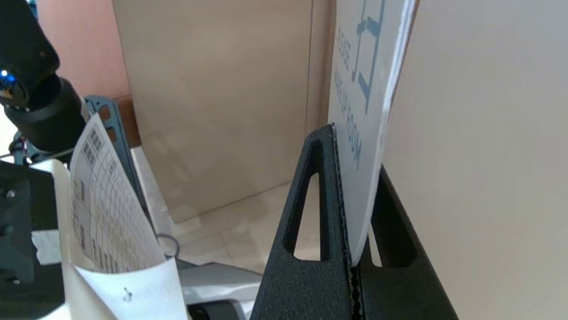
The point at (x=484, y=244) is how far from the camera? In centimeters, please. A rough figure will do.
It's about 55 centimeters away.
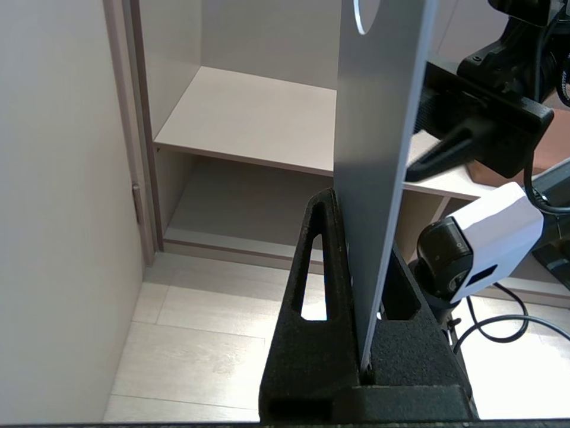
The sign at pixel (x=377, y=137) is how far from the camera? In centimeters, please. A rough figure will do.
It's about 8 centimeters away.
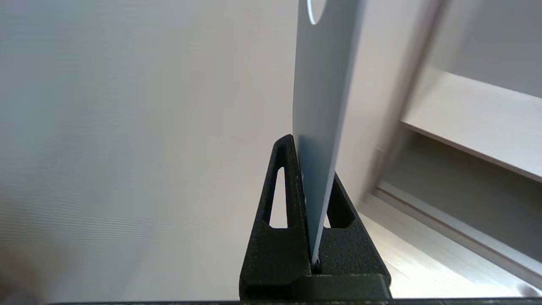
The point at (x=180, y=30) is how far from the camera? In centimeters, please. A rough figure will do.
It's about 16 centimeters away.
